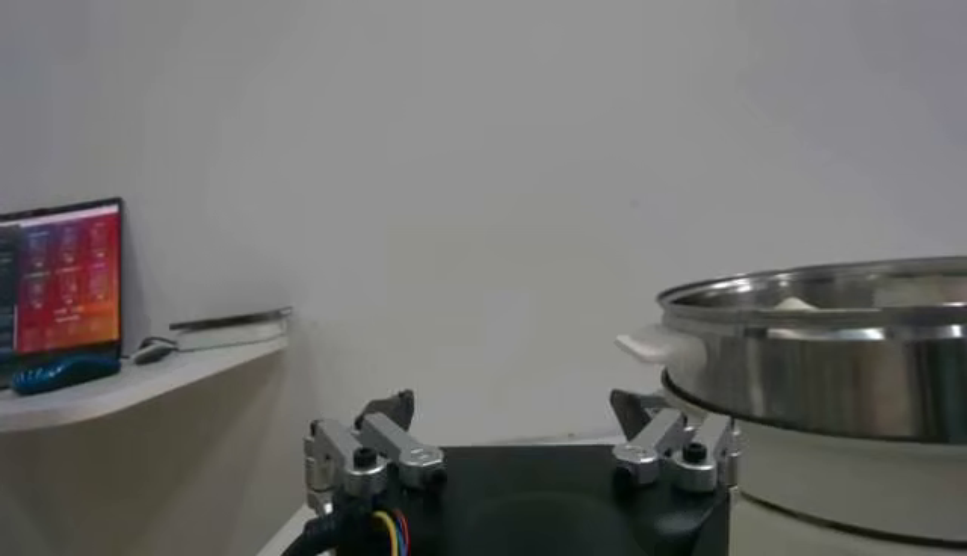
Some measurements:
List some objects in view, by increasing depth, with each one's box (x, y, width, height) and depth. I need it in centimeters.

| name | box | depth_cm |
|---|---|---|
| stainless steel steamer pot | [618, 257, 349, 187] | 25.5 |
| blue computer mouse | [11, 355, 110, 41] | 49.2 |
| laptop | [0, 198, 124, 189] | 71.2 |

